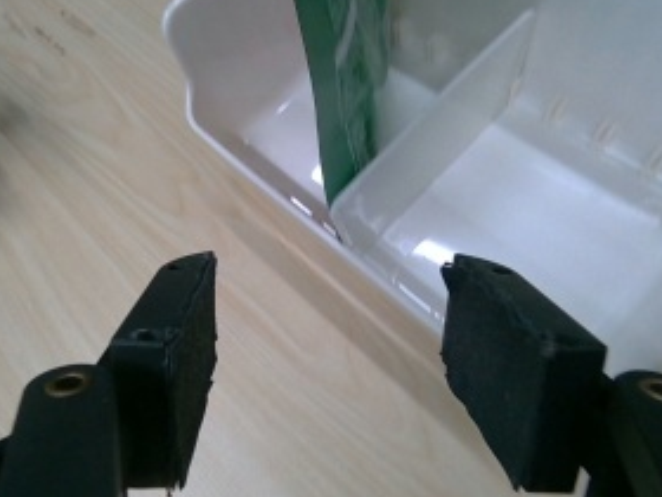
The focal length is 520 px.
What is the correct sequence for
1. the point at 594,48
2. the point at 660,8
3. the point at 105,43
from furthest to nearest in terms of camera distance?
the point at 105,43 > the point at 594,48 > the point at 660,8

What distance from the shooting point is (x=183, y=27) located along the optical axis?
9.32 inches

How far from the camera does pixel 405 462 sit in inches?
8.83

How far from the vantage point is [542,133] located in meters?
0.270

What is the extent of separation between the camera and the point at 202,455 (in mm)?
239

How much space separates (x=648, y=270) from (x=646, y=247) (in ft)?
0.038

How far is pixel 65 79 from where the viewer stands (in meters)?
0.362

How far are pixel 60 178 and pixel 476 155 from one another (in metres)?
0.259

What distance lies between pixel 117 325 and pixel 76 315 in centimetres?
2.8

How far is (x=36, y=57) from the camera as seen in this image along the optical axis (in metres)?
0.378

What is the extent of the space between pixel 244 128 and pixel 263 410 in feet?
0.529

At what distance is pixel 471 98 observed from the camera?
0.242 metres

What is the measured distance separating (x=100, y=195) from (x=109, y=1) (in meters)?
0.178

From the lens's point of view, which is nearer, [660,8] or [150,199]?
[660,8]

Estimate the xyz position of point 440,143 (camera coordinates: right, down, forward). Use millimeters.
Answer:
(51, -49, 248)

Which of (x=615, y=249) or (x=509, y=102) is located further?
(x=509, y=102)

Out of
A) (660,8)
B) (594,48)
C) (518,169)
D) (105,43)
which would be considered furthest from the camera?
(105,43)

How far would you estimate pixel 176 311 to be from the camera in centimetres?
7.7

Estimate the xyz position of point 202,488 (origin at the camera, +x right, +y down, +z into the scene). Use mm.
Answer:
(-60, 112, 233)

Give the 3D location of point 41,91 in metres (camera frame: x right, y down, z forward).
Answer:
(-0.216, -0.117, 0.363)

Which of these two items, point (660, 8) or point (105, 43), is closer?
point (660, 8)

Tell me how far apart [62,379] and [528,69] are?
256mm

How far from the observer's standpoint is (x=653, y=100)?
226mm
